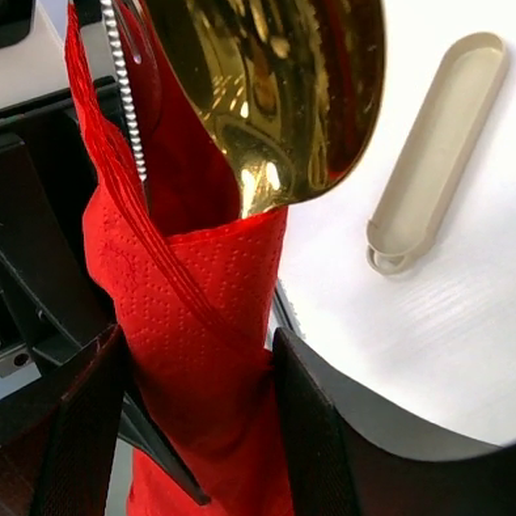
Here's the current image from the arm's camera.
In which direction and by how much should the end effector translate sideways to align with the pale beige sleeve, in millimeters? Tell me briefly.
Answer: Maybe 188 mm to the right.
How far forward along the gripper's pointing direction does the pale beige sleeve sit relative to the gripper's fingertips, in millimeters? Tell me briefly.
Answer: Roughly 260 mm ahead of the tips.
